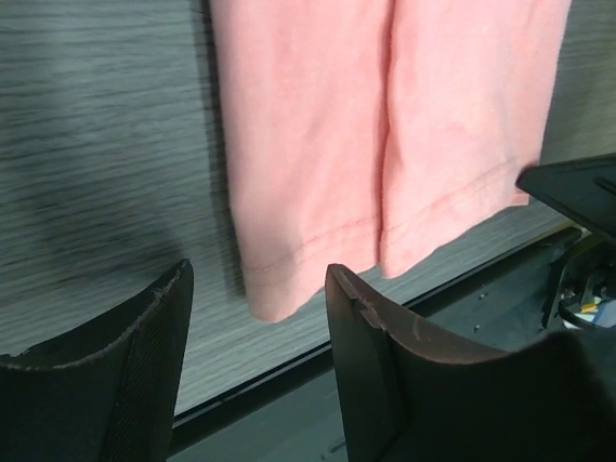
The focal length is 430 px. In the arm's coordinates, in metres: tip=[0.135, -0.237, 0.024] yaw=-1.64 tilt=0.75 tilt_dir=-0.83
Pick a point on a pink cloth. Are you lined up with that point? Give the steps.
Pink cloth: at (389, 83)
Where the gripper would land if it went straight down: (249, 265)
Offset right in the image ≈ 0.065 m
Offset up in the image ≈ 0.062 m
Image right, in the arm's axes = (cos(yaw), sin(yaw)) = (cos(-1.64), sin(-1.64)) = (-0.069, -0.998)
Image up, in the arm's axes = (-sin(yaw), cos(yaw)) = (0.998, -0.069)
Move = offset right * image right + offset up * image up = 0.065 * (-0.069, -0.998) + 0.062 * (0.998, -0.069) = (0.057, -0.069) m
Goal = tip + move = (0.135, -0.237) + (0.057, -0.069) = (0.192, -0.306) m
Distance to move = sqrt(0.057^2 + (-0.069)^2) = 0.089 m
Lined up (within 0.02 m)? 0.089 >= 0.02, so no
